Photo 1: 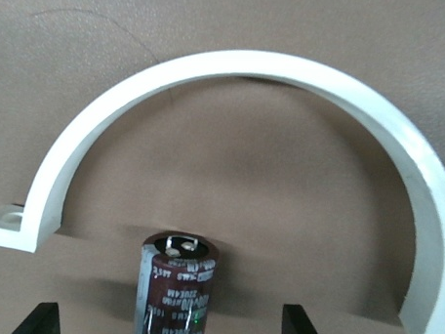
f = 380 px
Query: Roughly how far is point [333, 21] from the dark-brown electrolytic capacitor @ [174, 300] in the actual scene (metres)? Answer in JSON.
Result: {"result_m": 0.117}
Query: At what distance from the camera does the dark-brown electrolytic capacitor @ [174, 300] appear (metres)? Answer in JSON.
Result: {"result_m": 0.136}
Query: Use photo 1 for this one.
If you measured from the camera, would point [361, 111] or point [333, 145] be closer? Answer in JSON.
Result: {"result": "point [361, 111]"}
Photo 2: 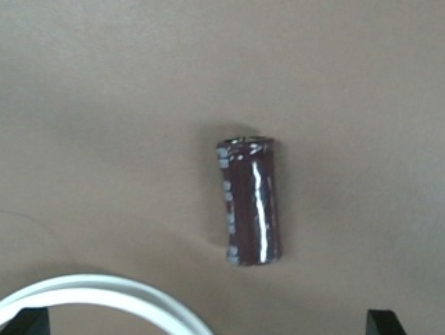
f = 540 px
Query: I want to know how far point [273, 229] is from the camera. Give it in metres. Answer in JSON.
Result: {"result_m": 0.270}
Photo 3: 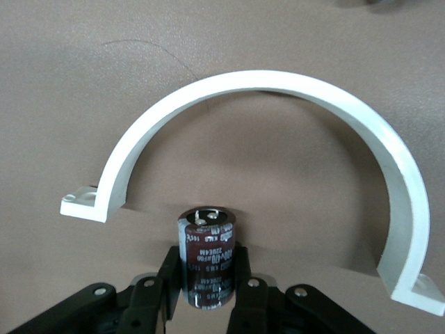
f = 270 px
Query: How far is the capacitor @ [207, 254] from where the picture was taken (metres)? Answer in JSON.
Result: {"result_m": 0.131}
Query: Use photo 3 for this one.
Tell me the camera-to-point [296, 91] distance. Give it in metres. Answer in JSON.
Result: {"result_m": 0.112}
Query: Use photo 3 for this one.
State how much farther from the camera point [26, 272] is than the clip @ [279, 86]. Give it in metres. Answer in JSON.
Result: {"result_m": 0.067}
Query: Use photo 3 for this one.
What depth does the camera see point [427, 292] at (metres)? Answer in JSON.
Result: {"result_m": 0.133}
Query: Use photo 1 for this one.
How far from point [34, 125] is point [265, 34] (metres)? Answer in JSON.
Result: {"result_m": 0.099}
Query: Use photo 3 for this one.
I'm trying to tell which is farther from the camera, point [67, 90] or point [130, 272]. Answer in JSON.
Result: {"result": "point [130, 272]"}
